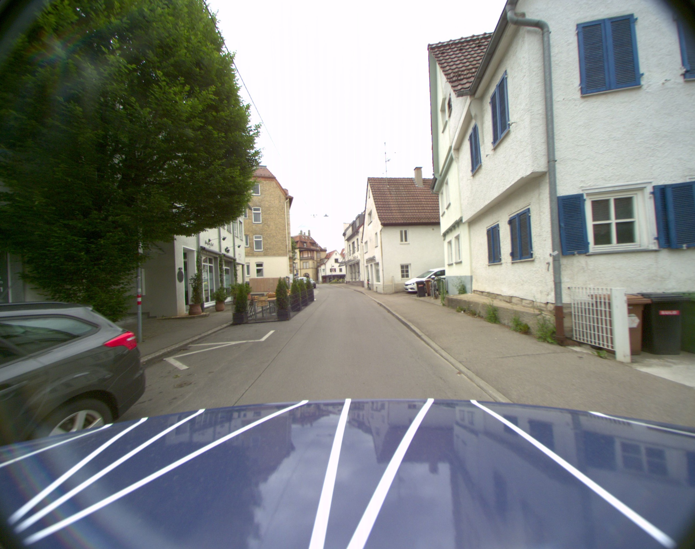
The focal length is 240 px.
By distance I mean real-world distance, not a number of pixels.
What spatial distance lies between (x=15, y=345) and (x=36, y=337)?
13 centimetres

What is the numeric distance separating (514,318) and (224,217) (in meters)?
8.04

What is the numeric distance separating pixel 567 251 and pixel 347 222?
39.7 metres

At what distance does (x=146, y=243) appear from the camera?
5667mm

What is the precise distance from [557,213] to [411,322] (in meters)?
4.64

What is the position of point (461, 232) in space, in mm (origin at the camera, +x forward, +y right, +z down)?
(10057, 4639, -1862)

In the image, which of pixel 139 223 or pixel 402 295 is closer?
pixel 139 223

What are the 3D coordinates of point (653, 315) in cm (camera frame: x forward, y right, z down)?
(365, 457, 58)

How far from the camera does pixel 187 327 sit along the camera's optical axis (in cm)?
839

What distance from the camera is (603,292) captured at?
4184mm

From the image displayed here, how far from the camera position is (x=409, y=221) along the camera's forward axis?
17.8m

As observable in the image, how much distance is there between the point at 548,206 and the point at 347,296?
14.8m

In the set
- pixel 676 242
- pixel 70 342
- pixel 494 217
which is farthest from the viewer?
pixel 494 217

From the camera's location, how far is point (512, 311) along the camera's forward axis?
19.7ft

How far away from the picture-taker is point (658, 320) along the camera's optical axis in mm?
3579

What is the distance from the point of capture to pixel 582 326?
13.7ft

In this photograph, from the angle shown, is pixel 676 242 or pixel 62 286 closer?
pixel 676 242

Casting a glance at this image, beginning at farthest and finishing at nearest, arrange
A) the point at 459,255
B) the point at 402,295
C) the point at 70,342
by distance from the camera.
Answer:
the point at 402,295 > the point at 459,255 > the point at 70,342

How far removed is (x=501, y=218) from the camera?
6.44 metres

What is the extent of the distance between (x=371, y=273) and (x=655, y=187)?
18.0 m

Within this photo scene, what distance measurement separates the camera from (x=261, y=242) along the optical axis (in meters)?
32.2

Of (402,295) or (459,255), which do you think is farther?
(402,295)

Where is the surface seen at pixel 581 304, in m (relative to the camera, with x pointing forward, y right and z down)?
(4.17, 3.97, 0.46)
